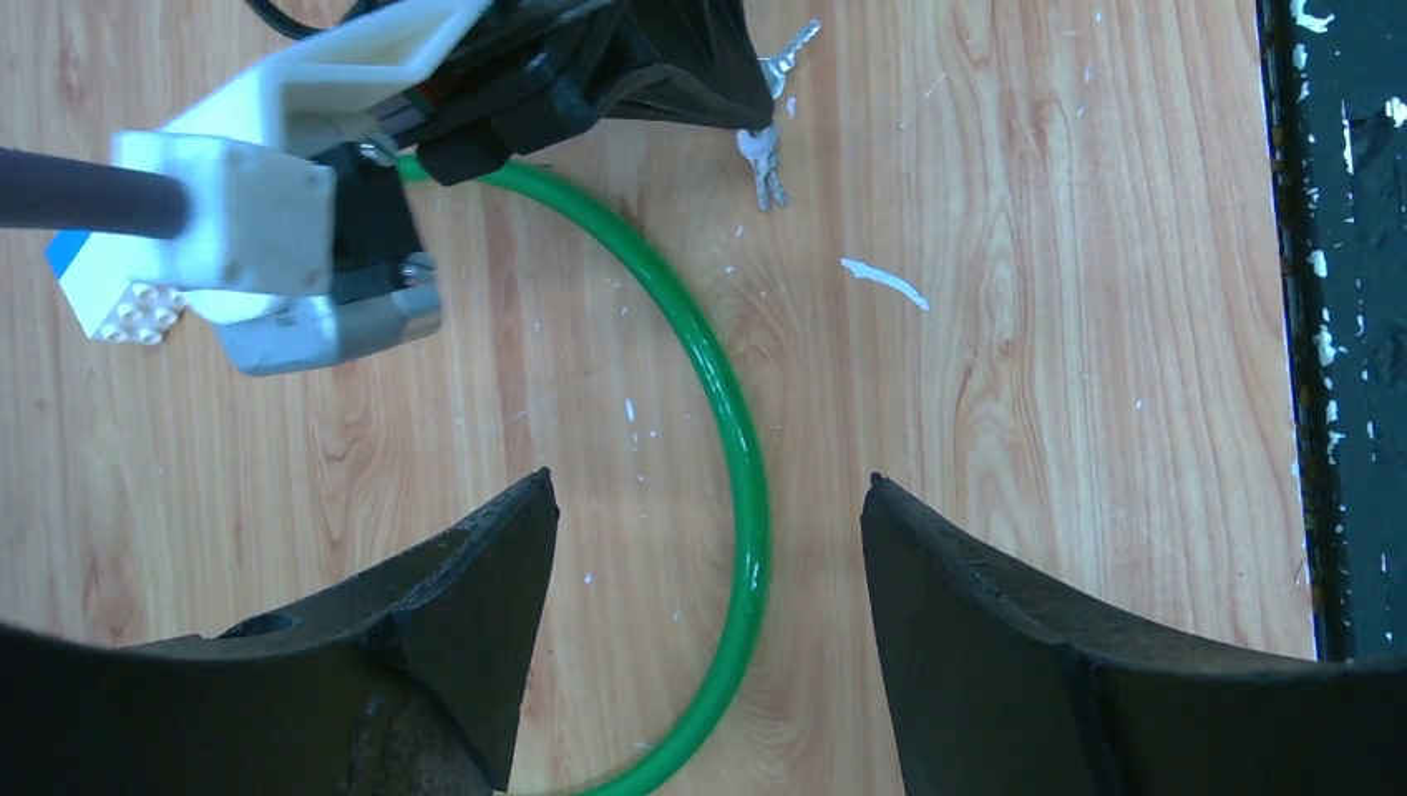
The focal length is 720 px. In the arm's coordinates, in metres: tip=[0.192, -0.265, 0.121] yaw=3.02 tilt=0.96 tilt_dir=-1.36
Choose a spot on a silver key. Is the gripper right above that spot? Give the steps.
Silver key: at (754, 141)
Where the gripper would land: (841, 455)
Gap right in the image ≈ -0.031 m
Gap up in the image ≈ 0.110 m
Image right, in the arm's axes = (cos(yaw), sin(yaw)) = (cos(3.02), sin(3.02)) = (-0.993, 0.121)
Image up, in the arm's axes = (-sin(yaw), cos(yaw)) = (-0.121, -0.993)
Move = gap right × image right + gap up × image up = -0.031 × (-0.993, 0.121) + 0.110 × (-0.121, -0.993) = (0.017, -0.113) m
New position = tip + move = (0.192, -0.265) + (0.017, -0.113) = (0.209, -0.378) m
Distance to move = √(0.017² + (-0.113)²) = 0.114 m
Lined up (within 0.02 m)? 0.114 ≥ 0.02, so no
